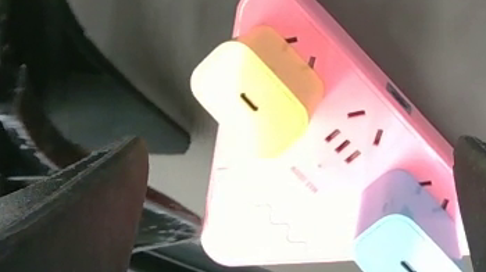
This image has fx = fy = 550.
Q1. Does the extended centerline of the gripper come within 0.4 inches of the yellow plug?
A1. No.

Q2. Going 0.6 inches along the direction the fingers point: short of the yellow plug still?
A2. Yes.

